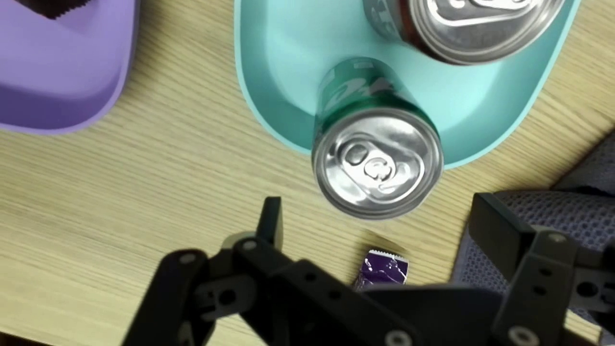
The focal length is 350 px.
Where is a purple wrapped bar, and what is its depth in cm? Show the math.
Location: (383, 267)
Opposite edges: (359, 269), (407, 269)
Span in the image = 407 - 359 = 48 px
True span ≈ 4.2 cm
Distance = focal length * true span / span in the image = 350 * 4.2 / 48 = 30.6 cm
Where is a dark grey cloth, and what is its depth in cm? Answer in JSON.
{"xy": [571, 211], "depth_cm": 23.4}
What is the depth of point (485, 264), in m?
0.297
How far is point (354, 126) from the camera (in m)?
0.140
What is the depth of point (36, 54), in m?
0.231
